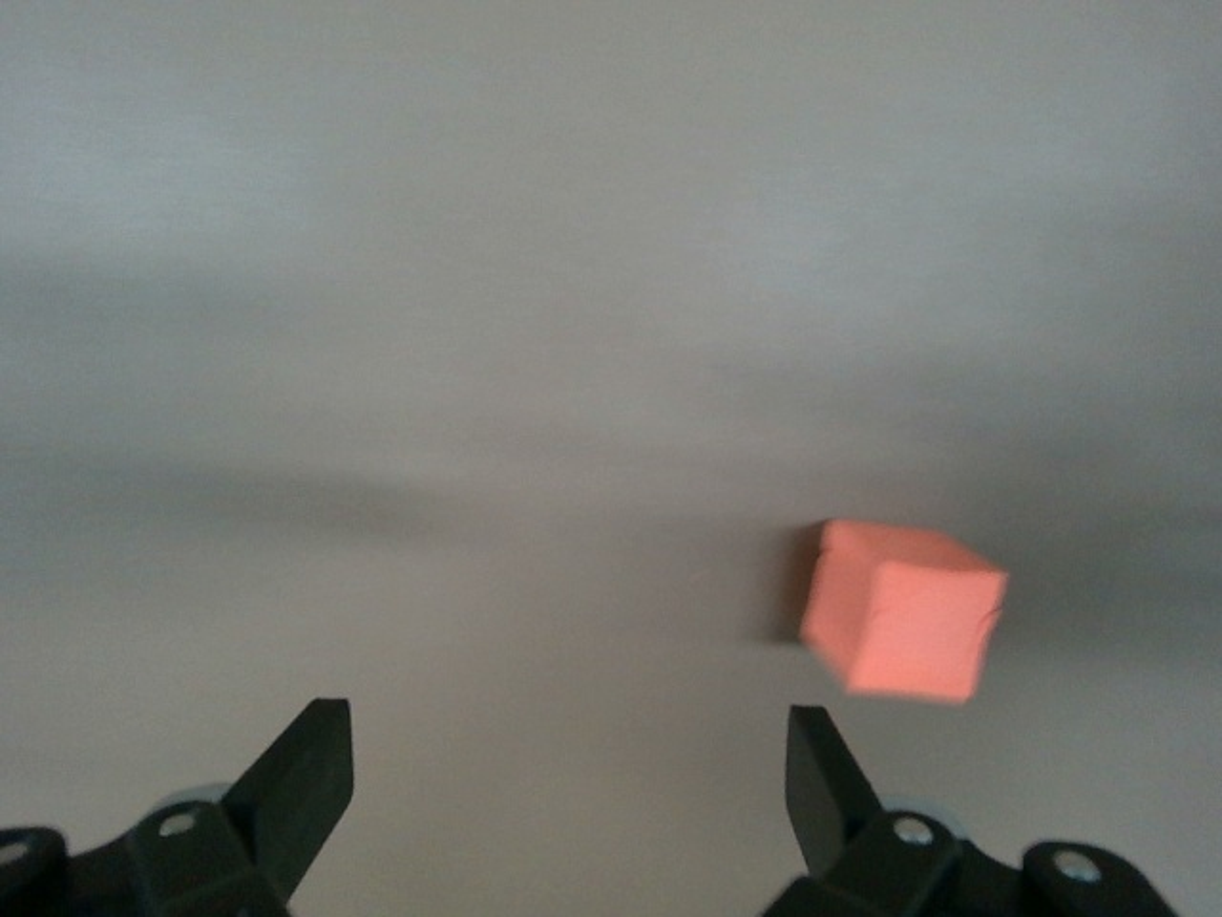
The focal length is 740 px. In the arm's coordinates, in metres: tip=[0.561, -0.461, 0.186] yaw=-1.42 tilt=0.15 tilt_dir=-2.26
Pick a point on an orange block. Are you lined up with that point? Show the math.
Orange block: at (905, 606)
Going straight down, the gripper lands at: (555, 517)
Gap right in the image ≈ 0.145 m
Gap up in the image ≈ -0.027 m
Image right, in the arm's axes = (cos(yaw), sin(yaw)) = (cos(-1.42), sin(-1.42)) = (0.150, -0.989)
Image up, in the arm's axes = (-sin(yaw), cos(yaw)) = (0.989, 0.150)
Move = gap right × image right + gap up × image up = 0.145 × (0.150, -0.989) + (-0.027) × (0.989, 0.150) = (-0.005, -0.147) m
New position = tip + move = (0.561, -0.461) + (-0.005, -0.147) = (0.556, -0.608) m
Distance to move = √((-0.005)² + (-0.147)²) = 0.147 m
Lined up (within 0.02 m)? 0.147 ≥ 0.02, so no
